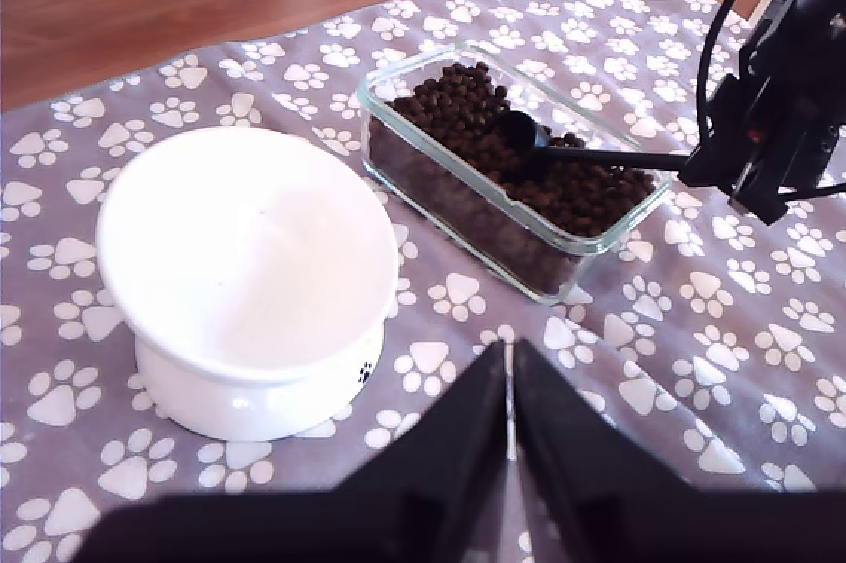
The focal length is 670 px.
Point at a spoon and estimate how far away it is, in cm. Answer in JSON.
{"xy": [573, 152], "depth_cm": 42.6}
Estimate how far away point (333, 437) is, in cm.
32.2
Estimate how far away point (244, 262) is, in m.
0.332
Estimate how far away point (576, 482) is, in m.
0.081
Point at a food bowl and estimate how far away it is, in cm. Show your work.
Location: (246, 251)
Opposite edges: (198, 129), (315, 426)
Apparent span = sqrt((315 - 198)^2 + (426 - 129)^2) = 319 px
Actual span ≈ 15.2 cm
Depth = focal length * actual span / apparent span = 670 * 15.2 / 319 = 31.9 cm
